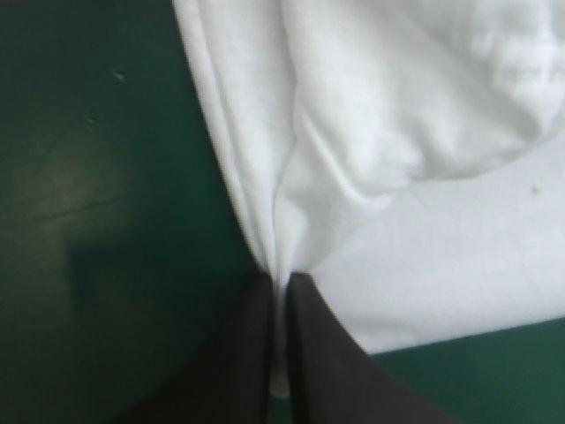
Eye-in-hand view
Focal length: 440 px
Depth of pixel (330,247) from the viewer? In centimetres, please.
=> 11.8 cm.
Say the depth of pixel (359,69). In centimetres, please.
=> 11.1 cm.
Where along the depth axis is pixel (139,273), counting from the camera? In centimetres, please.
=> 11.6 cm.
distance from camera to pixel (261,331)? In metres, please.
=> 0.086 m.
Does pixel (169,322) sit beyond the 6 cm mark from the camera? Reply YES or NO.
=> YES.
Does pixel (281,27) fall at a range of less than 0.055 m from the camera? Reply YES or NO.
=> NO.
